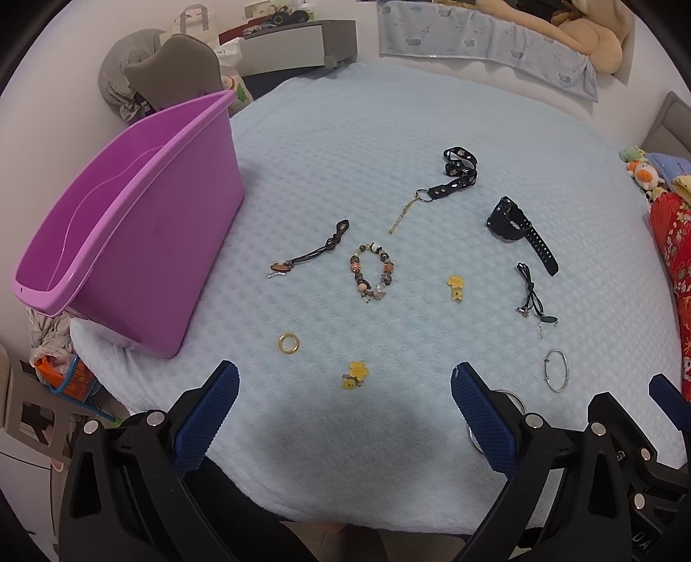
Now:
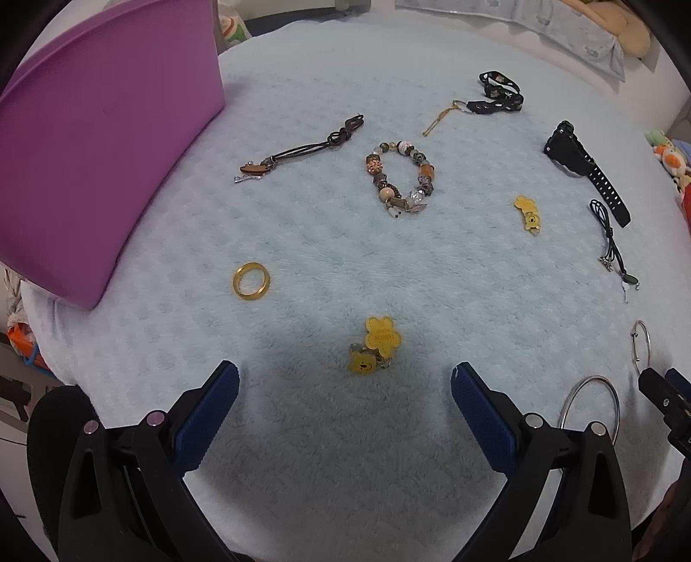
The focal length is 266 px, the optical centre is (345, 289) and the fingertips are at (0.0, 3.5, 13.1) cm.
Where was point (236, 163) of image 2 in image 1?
[266, 260]
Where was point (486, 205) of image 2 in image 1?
[426, 287]
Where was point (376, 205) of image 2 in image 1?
[356, 294]
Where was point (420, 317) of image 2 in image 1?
[378, 360]
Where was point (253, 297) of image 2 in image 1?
[290, 352]
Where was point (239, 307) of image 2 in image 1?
[282, 357]
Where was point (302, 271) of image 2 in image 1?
[315, 337]
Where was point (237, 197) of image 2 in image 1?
[271, 287]
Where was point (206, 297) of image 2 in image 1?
[261, 352]
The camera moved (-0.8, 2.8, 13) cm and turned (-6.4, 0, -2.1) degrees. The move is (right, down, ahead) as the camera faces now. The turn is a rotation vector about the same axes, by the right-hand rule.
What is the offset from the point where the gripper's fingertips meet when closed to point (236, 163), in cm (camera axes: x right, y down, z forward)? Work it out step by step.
Match in image 1: (266, 260)
Lens distortion: too large to triangulate
Depth by eye: about 19.3 cm
Right of the camera: about -9.3 cm
Down from the camera: about -10.7 cm
From the fingertips = (right, down, depth) - fingertips = (-9.3, -10.7, 19.3) - (0.0, 3.5, 13.1) = (-9.3, -14.2, 6.2) cm
Would closing now pinch that exact spot? no
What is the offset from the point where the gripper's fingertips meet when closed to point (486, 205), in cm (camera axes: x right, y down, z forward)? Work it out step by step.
Match in image 1: (426, 287)
Lens distortion: too large to triangulate
Depth by eye: about 16.5 cm
Right of the camera: about 10.2 cm
Down from the camera: about -6.1 cm
From the fingertips = (right, down, depth) - fingertips = (10.2, -6.1, 16.5) - (0.0, 3.5, 13.1) = (10.2, -9.6, 3.4) cm
Would closing now pinch that exact spot? no
